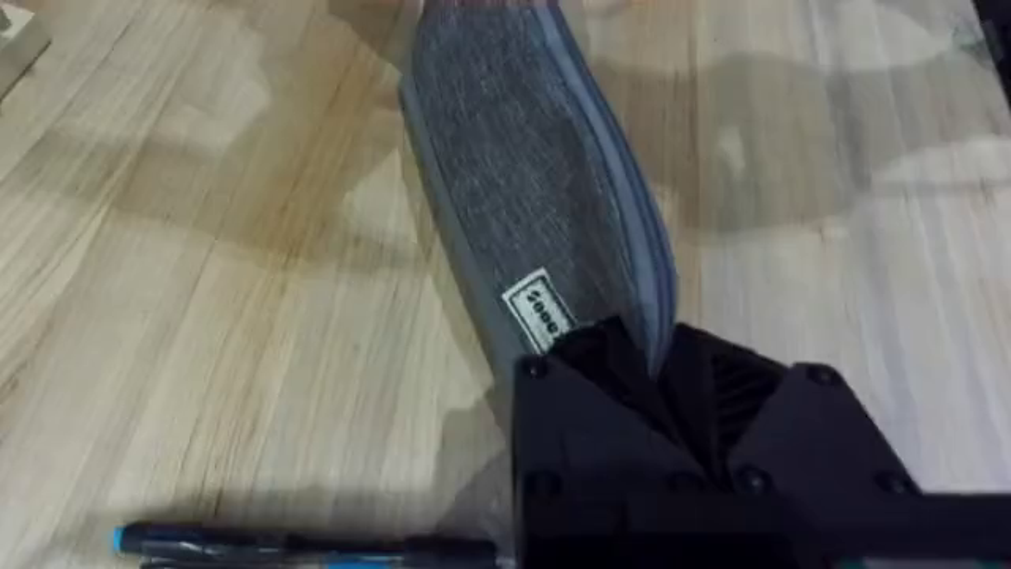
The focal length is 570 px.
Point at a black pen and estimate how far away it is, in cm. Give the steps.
Position in the image: (300, 544)
Edges: (114, 545), (495, 545)
Apparent size = 495 − 114 = 381 px
Real size ≈ 12.7 cm
Depth = focal length × real size ÷ apparent size = 570 × 12.7 ÷ 381 = 19.0 cm
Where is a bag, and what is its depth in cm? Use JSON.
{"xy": [537, 206], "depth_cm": 21.7}
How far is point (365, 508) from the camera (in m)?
0.217
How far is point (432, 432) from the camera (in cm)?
23.4
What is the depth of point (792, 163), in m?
0.343
